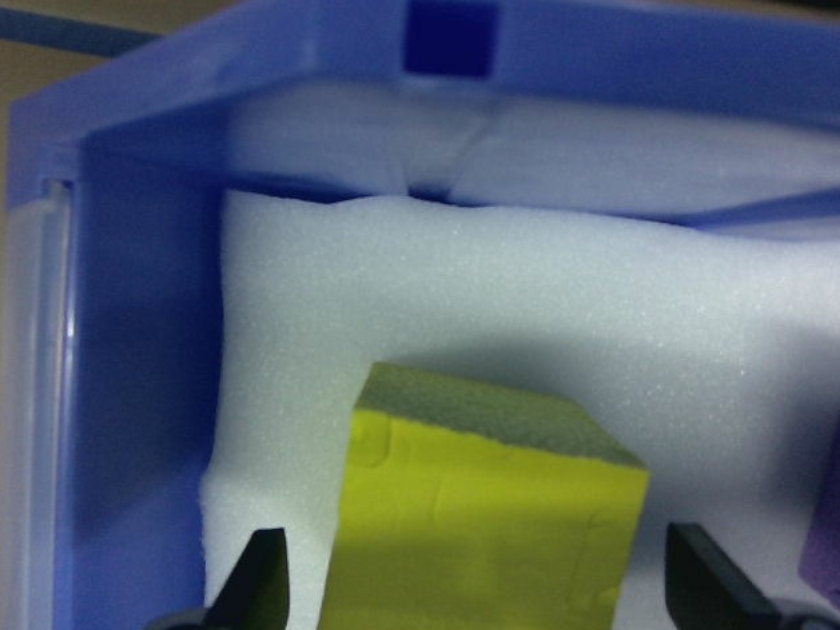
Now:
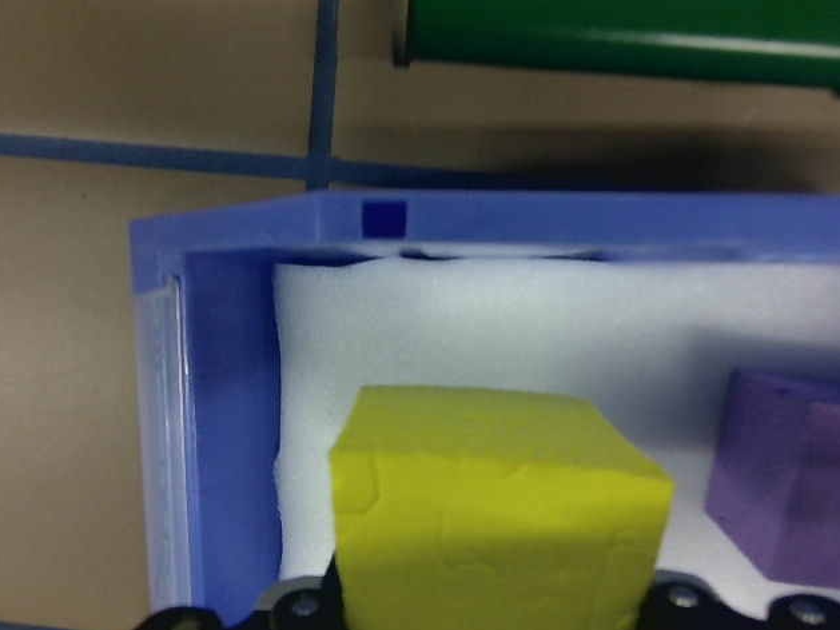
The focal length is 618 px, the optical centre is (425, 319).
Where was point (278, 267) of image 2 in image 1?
[230, 194]
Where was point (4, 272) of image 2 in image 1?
out of view
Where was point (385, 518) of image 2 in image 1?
moved
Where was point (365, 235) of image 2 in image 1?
[406, 70]
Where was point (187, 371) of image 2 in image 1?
[71, 332]
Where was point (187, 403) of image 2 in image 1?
[67, 383]
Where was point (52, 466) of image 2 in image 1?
out of view
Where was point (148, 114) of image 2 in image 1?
out of view
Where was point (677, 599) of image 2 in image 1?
on the gripper
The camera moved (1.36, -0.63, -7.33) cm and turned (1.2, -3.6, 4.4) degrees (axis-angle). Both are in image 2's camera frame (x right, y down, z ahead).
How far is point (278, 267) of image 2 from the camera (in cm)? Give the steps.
In image 1: (230, 194)
Lens distortion: small
Corrected for the turn = (230, 194) rotated by (-1.2, 3.6, -4.4) degrees = (264, 223)
Shift in y = 223 - 267 = -44 px
Pixels from centre = 223 - 319 = -96 px
Depth = (focal length * move down - pixels from centre * move ahead) / shift = (618 * (-0.63) - (-96) * (-7.33)) / (-44) = (-389.34 - 703.68) / (-44) = -1093.02 / (-44) = 24.8 cm
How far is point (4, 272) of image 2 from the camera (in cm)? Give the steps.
In image 1: out of view, so can't triangulate
Estimated depth ~ 28.5 cm
